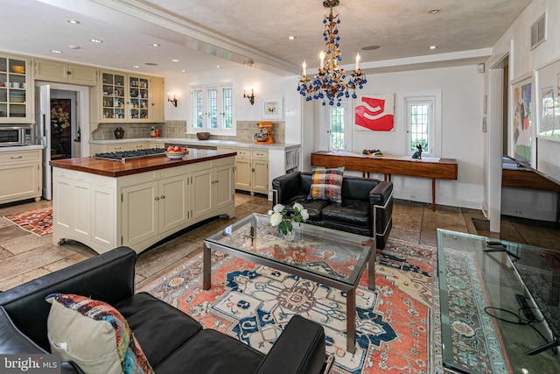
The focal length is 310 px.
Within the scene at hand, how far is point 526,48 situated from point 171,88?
7.14 metres

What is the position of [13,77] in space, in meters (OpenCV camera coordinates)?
(-4.55, -1.87, 5.36)

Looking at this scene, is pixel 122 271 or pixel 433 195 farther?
pixel 433 195

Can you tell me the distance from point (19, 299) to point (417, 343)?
7.20ft

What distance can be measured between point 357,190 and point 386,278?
1.43m

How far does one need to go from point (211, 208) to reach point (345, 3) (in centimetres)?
292

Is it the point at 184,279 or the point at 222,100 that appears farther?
the point at 222,100

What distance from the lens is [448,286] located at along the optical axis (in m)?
2.13

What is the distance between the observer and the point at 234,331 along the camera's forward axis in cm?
216

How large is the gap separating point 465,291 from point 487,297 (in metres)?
0.15

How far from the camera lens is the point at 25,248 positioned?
352 cm

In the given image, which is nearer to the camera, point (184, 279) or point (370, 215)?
point (184, 279)

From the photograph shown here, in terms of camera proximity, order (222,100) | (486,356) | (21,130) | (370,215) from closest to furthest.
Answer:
1. (486,356)
2. (370,215)
3. (21,130)
4. (222,100)

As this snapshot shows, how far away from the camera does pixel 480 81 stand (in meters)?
5.05

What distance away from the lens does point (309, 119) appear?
638 centimetres

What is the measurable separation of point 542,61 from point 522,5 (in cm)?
82

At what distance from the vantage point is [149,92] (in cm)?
765

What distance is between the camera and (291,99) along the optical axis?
245 inches

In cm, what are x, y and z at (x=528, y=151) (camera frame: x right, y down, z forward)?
(218, -31, 276)

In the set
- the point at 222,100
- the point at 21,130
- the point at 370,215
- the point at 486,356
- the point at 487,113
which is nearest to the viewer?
the point at 486,356

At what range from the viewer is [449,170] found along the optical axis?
495cm

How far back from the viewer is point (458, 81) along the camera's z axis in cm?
521

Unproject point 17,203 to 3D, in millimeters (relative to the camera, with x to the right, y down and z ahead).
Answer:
(-4501, 285, 5375)
